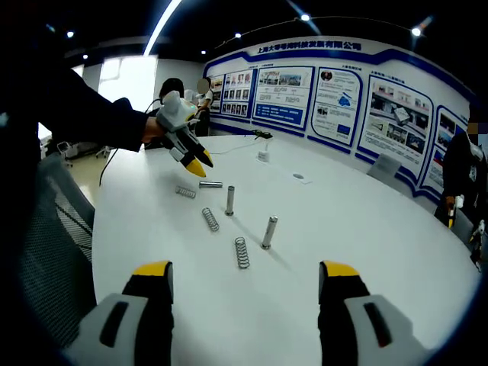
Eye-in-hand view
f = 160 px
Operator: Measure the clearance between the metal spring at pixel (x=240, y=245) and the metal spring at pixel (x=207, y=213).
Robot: 4 centimetres
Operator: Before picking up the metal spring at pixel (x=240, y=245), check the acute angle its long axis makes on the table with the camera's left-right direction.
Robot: 82 deg
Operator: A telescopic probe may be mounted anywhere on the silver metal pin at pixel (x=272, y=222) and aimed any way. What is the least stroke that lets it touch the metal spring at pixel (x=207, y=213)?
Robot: 7 centimetres
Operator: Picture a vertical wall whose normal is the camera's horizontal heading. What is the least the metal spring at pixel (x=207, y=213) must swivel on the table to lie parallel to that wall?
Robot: 59 deg
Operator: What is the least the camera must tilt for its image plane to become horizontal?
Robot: 65 deg
